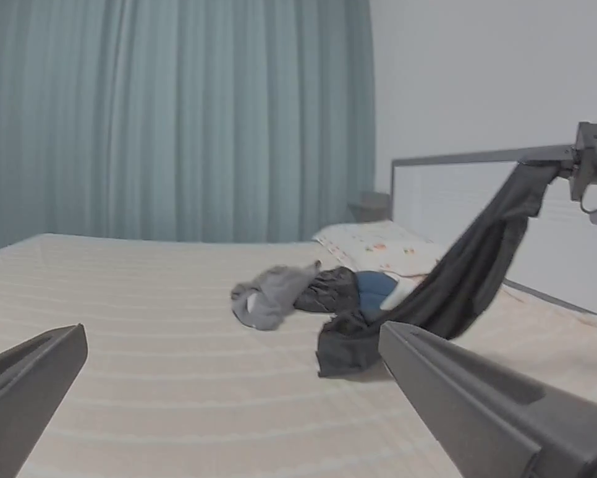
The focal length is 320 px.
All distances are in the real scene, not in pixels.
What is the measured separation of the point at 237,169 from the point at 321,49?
963 millimetres

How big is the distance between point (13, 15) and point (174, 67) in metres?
1.382

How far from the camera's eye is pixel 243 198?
1.920 m

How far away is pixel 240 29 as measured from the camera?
5.627 ft

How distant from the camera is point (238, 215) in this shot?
193.3 cm

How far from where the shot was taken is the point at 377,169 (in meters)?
2.066

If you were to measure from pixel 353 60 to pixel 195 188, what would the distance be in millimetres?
1330

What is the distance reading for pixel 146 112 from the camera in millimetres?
1689

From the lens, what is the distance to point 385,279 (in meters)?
0.890

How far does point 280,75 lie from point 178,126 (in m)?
0.720

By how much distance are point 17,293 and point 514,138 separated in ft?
5.290

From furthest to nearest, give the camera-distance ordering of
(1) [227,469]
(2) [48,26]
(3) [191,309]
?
1. (2) [48,26]
2. (3) [191,309]
3. (1) [227,469]

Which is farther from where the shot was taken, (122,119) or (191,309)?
(122,119)

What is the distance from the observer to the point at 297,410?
50.0cm

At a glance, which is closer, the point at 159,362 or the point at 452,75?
the point at 159,362

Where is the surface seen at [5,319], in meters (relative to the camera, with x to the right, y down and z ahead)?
(-0.671, 0.230, 0.565)

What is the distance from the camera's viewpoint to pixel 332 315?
862 mm

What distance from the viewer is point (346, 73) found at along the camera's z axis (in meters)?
1.924

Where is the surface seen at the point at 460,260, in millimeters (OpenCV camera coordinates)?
(238, 37, 467)

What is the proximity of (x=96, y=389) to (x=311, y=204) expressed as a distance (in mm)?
1696

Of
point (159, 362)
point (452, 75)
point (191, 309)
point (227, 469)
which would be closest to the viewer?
point (227, 469)

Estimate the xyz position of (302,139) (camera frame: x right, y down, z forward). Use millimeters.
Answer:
(36, -612, 1940)

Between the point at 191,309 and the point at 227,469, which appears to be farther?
the point at 191,309
